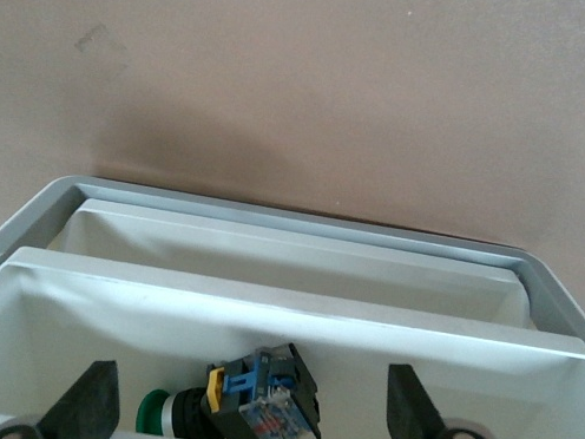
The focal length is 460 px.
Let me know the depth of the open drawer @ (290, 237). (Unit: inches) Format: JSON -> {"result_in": 10.1}
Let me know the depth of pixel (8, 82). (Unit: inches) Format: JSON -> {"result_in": 9.5}
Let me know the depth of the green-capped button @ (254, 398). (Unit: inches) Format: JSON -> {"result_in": 7.5}
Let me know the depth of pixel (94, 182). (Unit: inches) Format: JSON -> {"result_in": 10.0}
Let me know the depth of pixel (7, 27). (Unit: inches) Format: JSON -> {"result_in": 8.9}
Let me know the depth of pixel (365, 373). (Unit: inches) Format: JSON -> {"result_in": 8.2}
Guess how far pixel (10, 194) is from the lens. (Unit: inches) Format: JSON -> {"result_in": 10.9}
